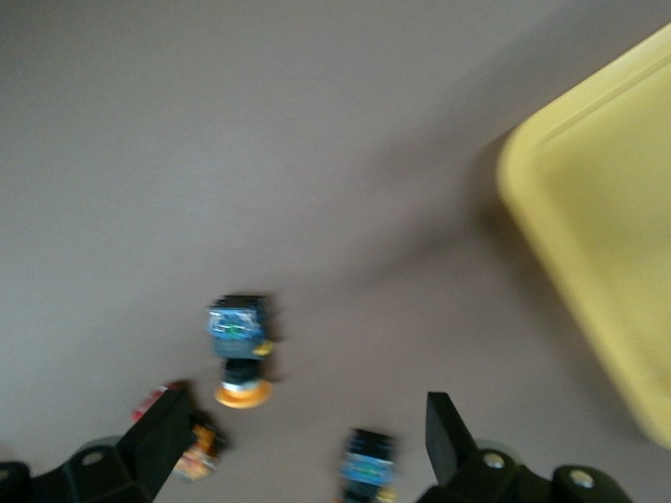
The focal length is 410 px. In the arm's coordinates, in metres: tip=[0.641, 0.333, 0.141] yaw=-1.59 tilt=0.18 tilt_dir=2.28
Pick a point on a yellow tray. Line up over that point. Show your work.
Yellow tray: pixel (585, 165)
Spot straight below the gripper: (346, 288)
Offset right in the picture ≈ 0.157 m
Offset up in the picture ≈ 0.089 m
Picture right, in the arm's axes = (cos(yaw), sin(yaw)) = (cos(-1.59), sin(-1.59)) = (-0.019, -1.000)
Picture up, in the arm's axes = (-sin(yaw), cos(yaw)) = (1.000, -0.019)
Move = offset right · picture right + offset up · picture up = 0.157 · (-0.019, -1.000) + 0.089 · (1.000, -0.019) = (0.086, -0.159) m
New position = tip + move = (0.641, 0.333) + (0.086, -0.159) = (0.727, 0.174) m
Distance to move = √(0.086² + (-0.159)²) = 0.181 m
Lined up to begin with (within 0.02 m)? 0.181 ≥ 0.02, so no
